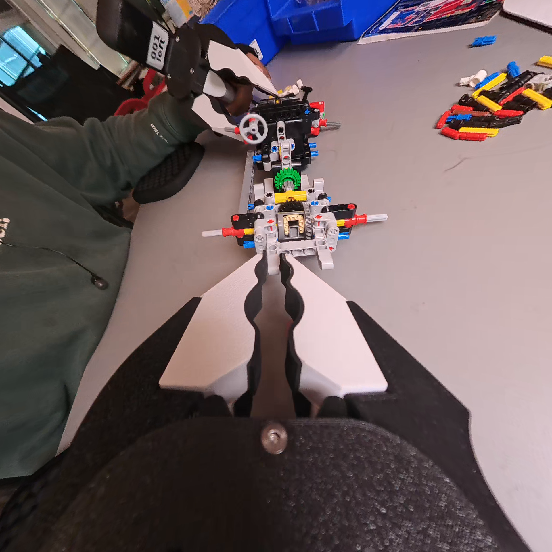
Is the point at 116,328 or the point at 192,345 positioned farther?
the point at 116,328

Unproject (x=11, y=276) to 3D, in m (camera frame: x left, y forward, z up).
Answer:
(0.282, 0.246, 0.000)

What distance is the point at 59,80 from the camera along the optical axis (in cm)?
91.6

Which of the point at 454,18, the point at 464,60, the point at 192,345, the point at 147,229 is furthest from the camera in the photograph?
the point at 147,229

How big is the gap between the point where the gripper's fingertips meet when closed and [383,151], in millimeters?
148

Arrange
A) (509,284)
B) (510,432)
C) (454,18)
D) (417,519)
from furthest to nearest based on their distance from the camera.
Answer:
(454,18), (509,284), (510,432), (417,519)

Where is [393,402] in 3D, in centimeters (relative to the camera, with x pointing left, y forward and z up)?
(-3.0, 6.0, -3.3)

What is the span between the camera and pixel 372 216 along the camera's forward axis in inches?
6.54

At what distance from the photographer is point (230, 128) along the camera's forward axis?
0.917 feet

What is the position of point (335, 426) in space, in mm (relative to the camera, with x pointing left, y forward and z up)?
(-13, 51, -33)

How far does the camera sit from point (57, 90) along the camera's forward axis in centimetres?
90.5

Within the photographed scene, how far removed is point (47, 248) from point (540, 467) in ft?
1.478

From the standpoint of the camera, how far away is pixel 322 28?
33.7cm

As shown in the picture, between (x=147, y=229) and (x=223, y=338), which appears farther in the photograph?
(x=147, y=229)

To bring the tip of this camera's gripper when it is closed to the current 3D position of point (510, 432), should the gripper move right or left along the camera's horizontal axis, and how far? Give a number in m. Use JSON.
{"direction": "right", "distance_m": 0.099}

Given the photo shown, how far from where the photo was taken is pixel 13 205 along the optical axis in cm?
28.1

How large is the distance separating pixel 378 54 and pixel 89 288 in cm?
47.0

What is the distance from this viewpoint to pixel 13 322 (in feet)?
0.793

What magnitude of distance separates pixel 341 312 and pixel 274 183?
139 millimetres

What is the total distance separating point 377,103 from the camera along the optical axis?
242 millimetres

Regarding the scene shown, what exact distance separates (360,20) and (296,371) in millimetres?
455

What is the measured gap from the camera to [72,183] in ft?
1.319

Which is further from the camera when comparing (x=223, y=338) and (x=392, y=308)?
(x=392, y=308)

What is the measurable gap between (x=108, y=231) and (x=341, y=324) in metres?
0.429

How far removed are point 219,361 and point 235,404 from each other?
0.388ft

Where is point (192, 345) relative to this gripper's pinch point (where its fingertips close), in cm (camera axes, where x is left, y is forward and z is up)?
(2.7, -7.8, -3.7)

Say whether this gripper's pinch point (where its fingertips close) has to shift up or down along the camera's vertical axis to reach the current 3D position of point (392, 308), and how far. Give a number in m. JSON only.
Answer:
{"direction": "down", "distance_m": 0.035}
